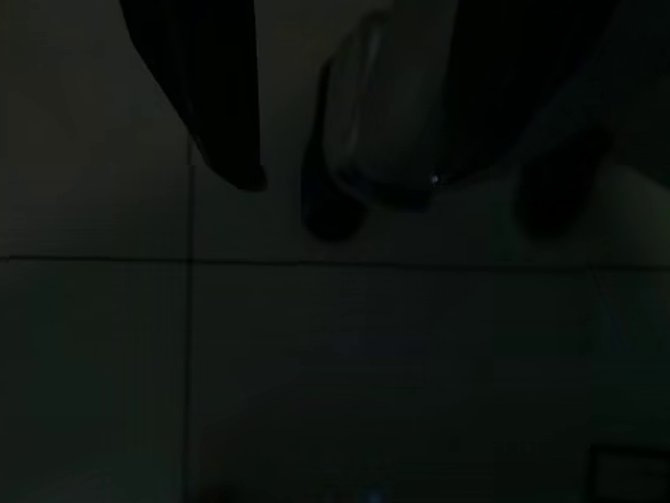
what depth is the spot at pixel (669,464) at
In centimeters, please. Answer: 65.3 cm.
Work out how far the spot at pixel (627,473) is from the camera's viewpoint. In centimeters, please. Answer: 65.1 cm.
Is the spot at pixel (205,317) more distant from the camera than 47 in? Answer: No.
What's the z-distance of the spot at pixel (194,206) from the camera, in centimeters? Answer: 62.7 cm.
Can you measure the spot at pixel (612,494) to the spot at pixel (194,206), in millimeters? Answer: 542 mm.
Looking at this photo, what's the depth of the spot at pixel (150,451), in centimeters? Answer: 62.6 cm.
